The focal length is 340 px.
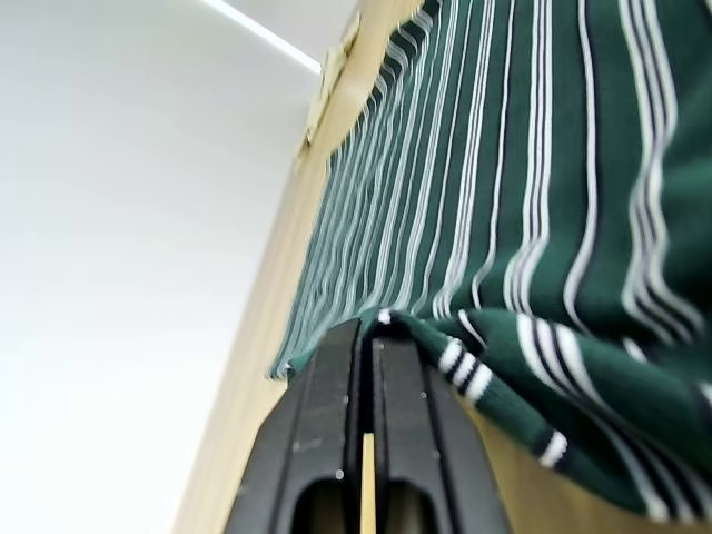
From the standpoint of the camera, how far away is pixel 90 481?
1.668ft

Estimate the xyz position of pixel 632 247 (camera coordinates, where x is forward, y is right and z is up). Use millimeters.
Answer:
(66, 53, 8)

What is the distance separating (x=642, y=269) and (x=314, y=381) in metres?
0.07

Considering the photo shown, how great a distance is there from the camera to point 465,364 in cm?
7.0

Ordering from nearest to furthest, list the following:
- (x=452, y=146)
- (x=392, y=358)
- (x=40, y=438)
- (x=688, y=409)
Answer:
(x=688, y=409), (x=392, y=358), (x=452, y=146), (x=40, y=438)

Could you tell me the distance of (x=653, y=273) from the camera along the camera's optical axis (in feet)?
0.20

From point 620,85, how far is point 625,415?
3.91 inches

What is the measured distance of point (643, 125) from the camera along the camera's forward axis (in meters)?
0.08

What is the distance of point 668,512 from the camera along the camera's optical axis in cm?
5.2

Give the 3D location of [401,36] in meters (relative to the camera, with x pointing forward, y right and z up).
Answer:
(0.302, 0.038, 0.225)

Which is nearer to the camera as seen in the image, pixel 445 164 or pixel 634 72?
pixel 634 72

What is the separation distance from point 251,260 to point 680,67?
74.7 centimetres

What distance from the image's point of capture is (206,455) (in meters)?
0.54

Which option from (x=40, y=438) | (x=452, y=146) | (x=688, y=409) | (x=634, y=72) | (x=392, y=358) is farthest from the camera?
(x=40, y=438)

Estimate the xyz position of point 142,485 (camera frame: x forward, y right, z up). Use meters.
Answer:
(0.543, -0.349, -0.321)

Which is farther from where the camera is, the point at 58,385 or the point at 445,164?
the point at 58,385

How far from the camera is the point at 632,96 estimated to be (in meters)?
0.09

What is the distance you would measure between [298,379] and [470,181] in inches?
5.20

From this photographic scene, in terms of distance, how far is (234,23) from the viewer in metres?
0.90

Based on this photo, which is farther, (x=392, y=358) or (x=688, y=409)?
(x=392, y=358)

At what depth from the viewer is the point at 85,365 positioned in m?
0.55

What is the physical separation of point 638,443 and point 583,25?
0.15 meters

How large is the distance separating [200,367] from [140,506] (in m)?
0.23
